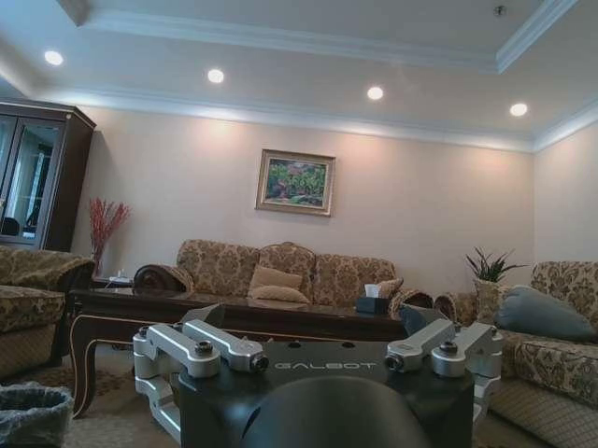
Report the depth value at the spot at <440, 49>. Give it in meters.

3.03

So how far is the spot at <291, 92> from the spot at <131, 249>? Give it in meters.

2.27

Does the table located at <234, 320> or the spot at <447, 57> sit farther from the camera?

spot at <447, 57>

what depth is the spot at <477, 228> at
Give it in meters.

3.87

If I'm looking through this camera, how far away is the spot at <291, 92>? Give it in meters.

3.69

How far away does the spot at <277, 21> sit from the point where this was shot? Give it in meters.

2.88

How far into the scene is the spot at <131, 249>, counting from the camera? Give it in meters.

3.67

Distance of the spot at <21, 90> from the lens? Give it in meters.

3.72

